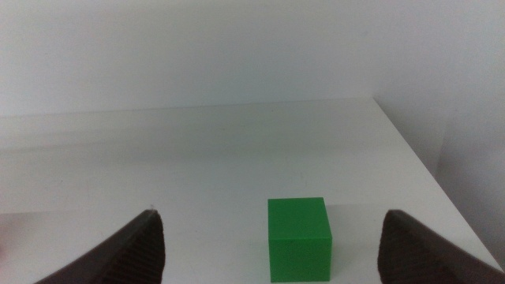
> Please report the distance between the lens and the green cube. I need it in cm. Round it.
30 centimetres.
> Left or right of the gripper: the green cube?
Right.
